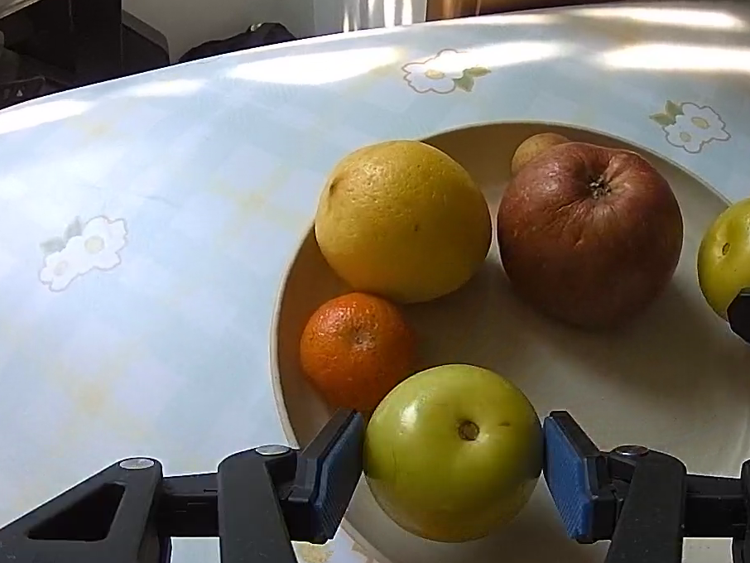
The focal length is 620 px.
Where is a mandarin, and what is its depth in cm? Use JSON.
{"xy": [358, 349], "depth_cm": 18.6}
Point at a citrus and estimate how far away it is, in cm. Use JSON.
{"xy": [404, 221], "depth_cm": 19.2}
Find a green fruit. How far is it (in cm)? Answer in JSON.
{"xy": [452, 452], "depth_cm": 13.4}
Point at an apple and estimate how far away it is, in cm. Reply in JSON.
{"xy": [589, 234], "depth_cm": 19.3}
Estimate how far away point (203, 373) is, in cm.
21.2
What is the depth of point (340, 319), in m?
0.189
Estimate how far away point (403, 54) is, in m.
0.326
